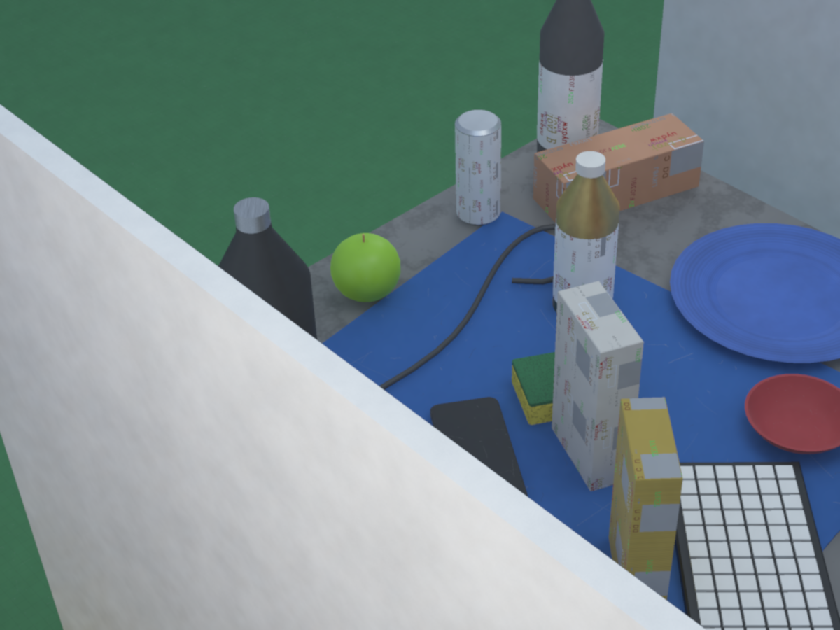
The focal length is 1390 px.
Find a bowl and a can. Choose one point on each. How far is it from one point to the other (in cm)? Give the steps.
Bowl: pixel (796, 413), depth ≈ 140.2 cm
Can: pixel (478, 166), depth ≈ 160.6 cm
Gap across the image ≈ 41.3 cm
Depth gap = 160.6 − 140.2 = 20.4 cm
Total distance = √(gap across the image² + depth gap²) = √(41.3² + 20.4²) = 46.1 cm
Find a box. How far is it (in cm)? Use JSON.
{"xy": [645, 493], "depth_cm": 111.3}
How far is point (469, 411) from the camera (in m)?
1.412
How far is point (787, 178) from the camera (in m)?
1.867
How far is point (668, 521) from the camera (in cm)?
113.5
